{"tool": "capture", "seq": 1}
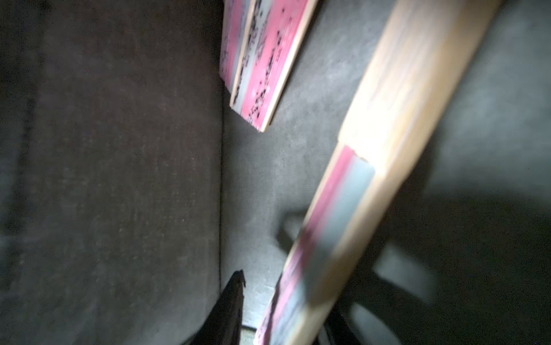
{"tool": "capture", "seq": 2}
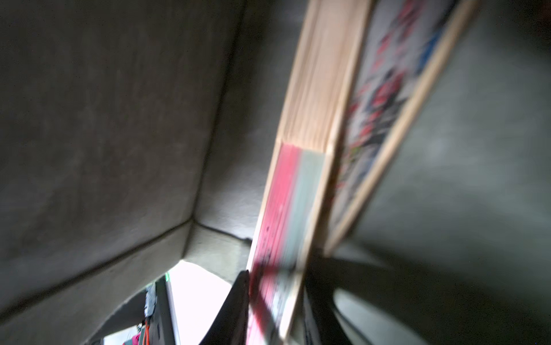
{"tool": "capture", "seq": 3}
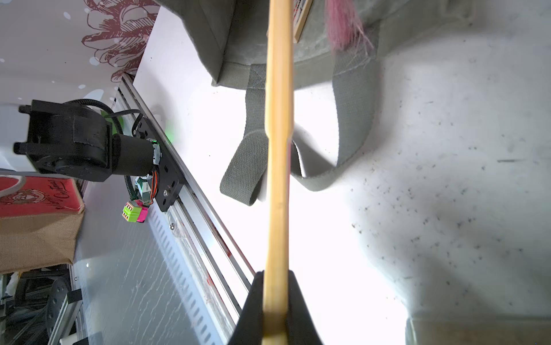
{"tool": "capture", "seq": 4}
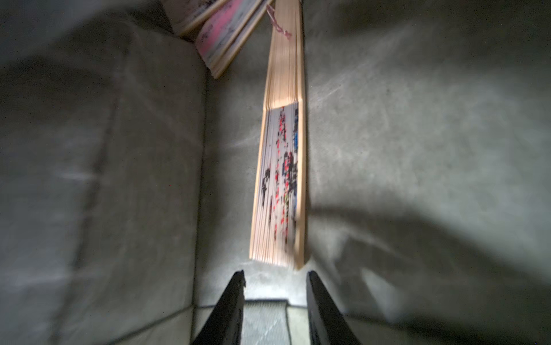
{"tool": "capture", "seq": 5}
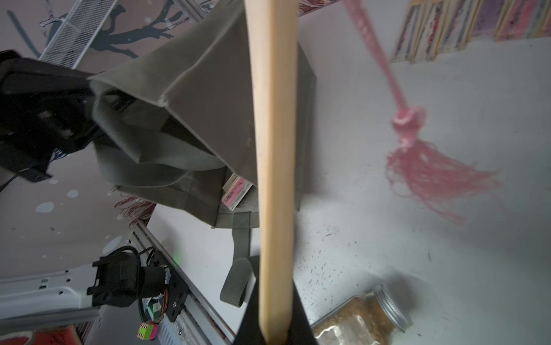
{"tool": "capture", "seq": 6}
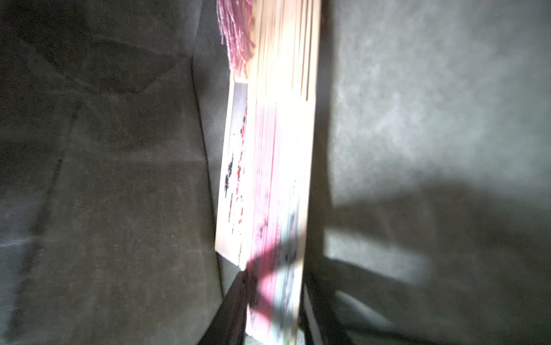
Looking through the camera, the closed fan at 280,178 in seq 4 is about 5.4 in away.
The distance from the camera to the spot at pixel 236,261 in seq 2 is 4.3 in.
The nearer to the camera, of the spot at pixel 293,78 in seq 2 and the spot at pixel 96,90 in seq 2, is the spot at pixel 96,90 in seq 2.
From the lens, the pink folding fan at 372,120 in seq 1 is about 2.2 in away.
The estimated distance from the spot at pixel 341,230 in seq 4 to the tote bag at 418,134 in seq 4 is 2.4 in.
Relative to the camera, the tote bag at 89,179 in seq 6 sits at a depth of 4.5 in.
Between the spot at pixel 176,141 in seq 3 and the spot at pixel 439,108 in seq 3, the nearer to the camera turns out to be the spot at pixel 439,108 in seq 3.
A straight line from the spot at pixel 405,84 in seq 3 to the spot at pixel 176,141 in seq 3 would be 13.0 in long.
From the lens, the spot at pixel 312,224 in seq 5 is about 12.5 in away.
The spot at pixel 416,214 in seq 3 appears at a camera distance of 5.6 in.
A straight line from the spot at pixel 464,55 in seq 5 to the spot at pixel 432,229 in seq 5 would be 9.3 in long.
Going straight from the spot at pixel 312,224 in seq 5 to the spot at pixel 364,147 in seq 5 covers 5.6 in.
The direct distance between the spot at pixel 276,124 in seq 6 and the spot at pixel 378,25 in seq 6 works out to 1.9 in.
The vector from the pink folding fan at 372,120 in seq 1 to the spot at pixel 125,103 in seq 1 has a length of 4.5 in.
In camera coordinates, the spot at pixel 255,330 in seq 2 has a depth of 3.6 in.
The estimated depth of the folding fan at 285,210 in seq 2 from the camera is 3.4 in.
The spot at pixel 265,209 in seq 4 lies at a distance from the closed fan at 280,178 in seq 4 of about 0.9 in.
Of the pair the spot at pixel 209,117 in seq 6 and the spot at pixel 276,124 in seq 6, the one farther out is the spot at pixel 209,117 in seq 6.
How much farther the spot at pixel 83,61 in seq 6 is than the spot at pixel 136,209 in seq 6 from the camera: 1.2 in.
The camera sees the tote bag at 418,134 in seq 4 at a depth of 3.8 in.
